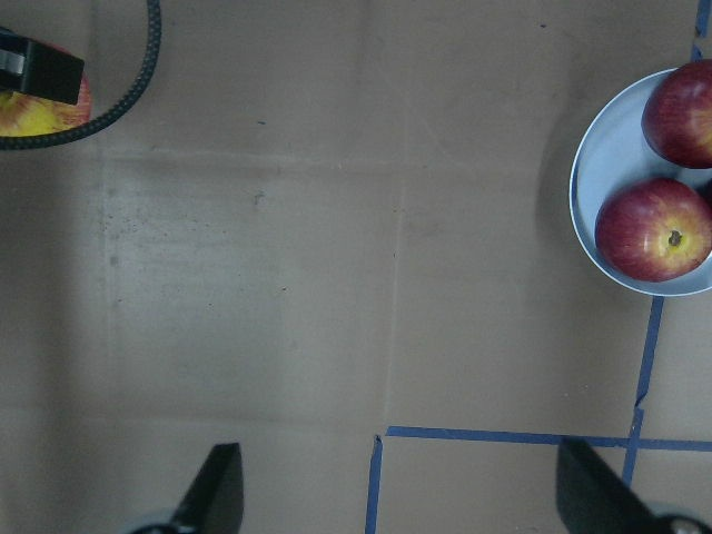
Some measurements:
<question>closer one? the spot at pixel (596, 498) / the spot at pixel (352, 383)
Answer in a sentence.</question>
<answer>I'd say the spot at pixel (596, 498).</answer>
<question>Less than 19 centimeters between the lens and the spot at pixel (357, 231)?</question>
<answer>no</answer>
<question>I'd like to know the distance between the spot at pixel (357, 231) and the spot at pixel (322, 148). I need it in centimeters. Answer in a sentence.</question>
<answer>It comes to 7.6 centimeters.</answer>
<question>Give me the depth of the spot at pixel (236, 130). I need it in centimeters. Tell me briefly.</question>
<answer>Estimated at 42.8 centimeters.</answer>
